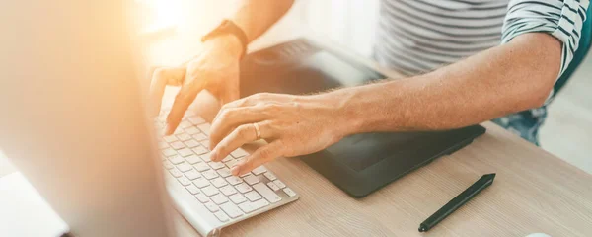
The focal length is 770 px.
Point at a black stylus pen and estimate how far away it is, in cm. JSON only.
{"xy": [457, 201], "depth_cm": 95.6}
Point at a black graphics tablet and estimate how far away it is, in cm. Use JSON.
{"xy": [357, 149], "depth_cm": 102.4}
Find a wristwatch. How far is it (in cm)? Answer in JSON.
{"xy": [228, 31], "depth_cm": 127.2}
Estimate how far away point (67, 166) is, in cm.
59.8
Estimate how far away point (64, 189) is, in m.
0.608
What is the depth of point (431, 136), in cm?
106.5
